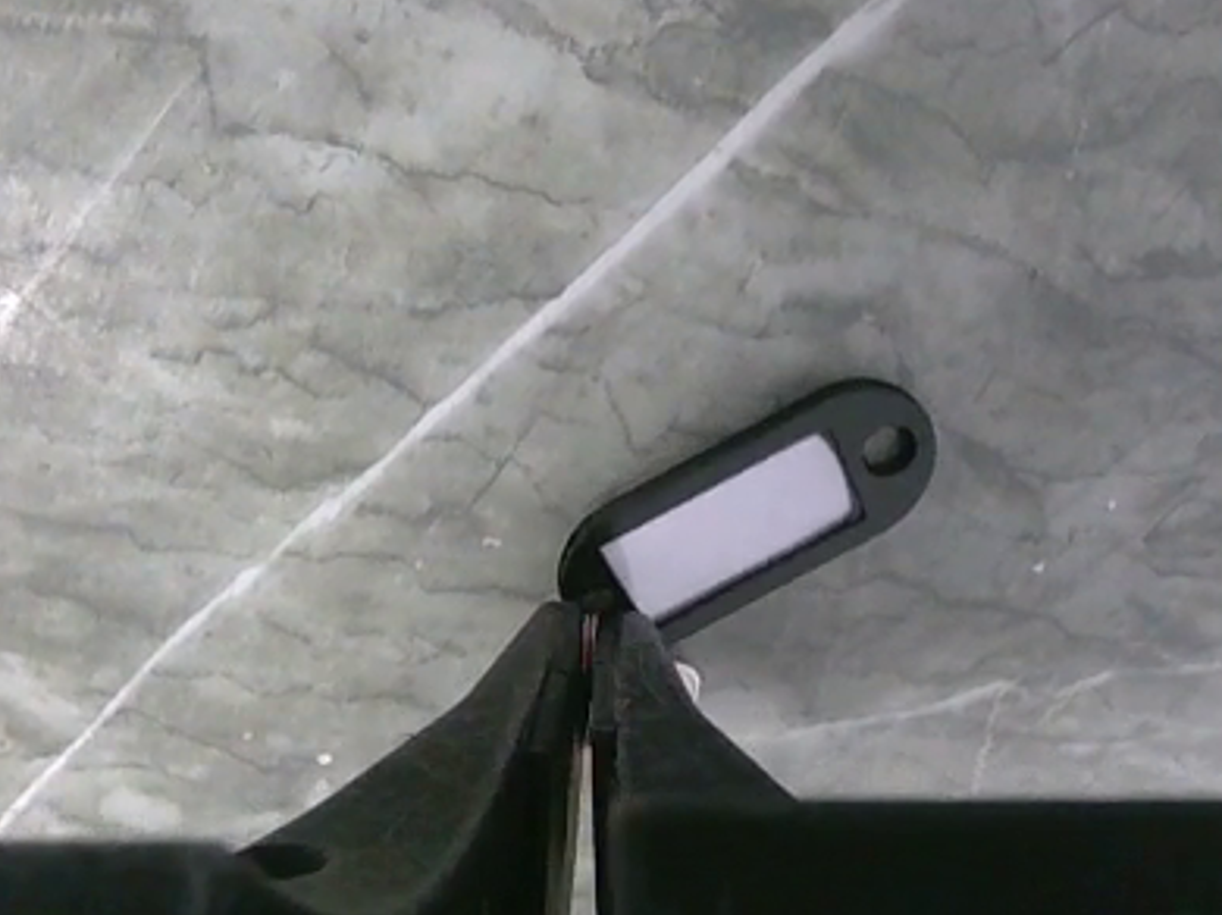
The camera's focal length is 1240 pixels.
> From the camera, how far is the white label seen at (750, 512)? In inches, please. Roughly is fine. Write numbers in words.
six inches
